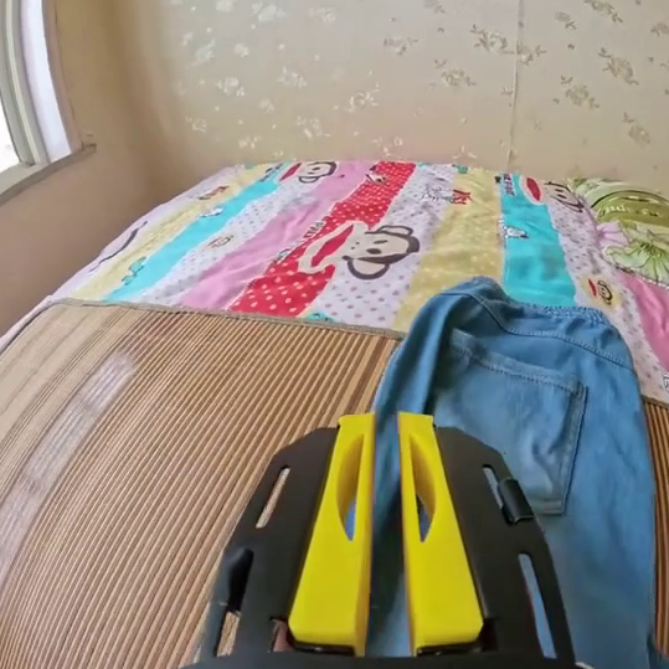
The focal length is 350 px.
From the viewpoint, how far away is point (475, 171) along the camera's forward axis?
2.679 ft

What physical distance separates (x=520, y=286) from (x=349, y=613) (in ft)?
1.481

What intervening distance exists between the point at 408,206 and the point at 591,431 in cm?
54.0

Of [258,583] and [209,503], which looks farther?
[209,503]

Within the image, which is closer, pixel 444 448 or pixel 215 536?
pixel 444 448

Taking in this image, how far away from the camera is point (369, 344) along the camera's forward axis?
34.5 centimetres

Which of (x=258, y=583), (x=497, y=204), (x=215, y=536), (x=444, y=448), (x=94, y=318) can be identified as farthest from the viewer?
(x=497, y=204)

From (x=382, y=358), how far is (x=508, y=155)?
0.796 meters

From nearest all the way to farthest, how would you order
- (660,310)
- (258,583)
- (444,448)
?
(258,583) < (444,448) < (660,310)

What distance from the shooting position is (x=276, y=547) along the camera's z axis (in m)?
0.066

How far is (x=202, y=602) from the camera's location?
17.8 cm

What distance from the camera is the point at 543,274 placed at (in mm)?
440

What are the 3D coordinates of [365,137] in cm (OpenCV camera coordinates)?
(6.8, -56.1, 93.2)

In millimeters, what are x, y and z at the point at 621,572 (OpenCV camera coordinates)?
(180, 139, 133)

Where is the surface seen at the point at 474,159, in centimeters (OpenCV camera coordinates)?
(34.6, -48.4, 84.7)

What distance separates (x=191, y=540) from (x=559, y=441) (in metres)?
0.284

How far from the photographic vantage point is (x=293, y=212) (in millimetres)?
687

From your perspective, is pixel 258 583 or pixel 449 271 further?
pixel 449 271

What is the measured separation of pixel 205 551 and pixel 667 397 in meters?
0.454

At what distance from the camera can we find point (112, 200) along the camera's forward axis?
1111 mm

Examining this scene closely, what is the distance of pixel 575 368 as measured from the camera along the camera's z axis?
0.864 ft

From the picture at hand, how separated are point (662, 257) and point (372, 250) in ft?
1.660

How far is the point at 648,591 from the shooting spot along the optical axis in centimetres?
11.7
